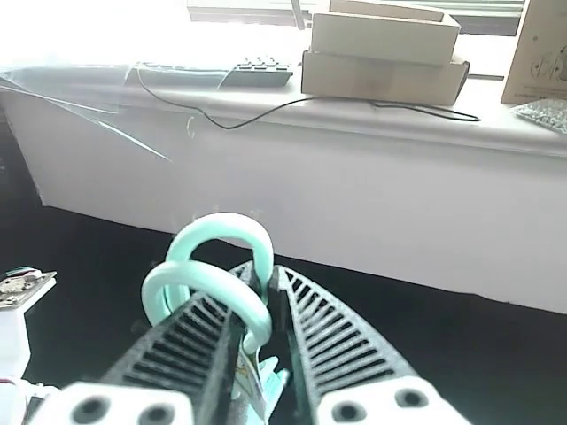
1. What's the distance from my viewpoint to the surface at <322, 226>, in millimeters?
594
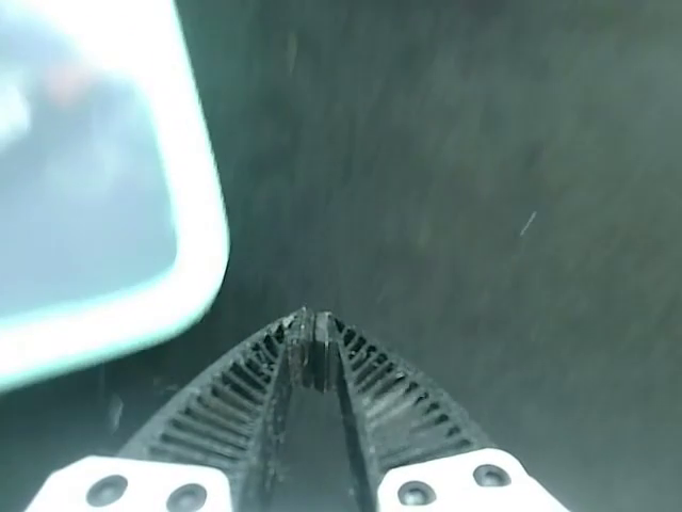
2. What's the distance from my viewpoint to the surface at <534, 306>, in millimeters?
165
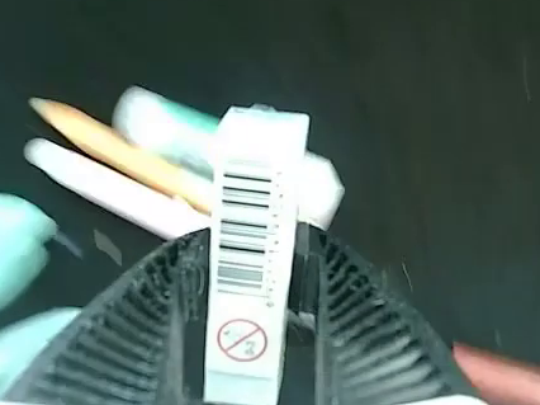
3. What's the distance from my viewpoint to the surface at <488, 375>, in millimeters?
231
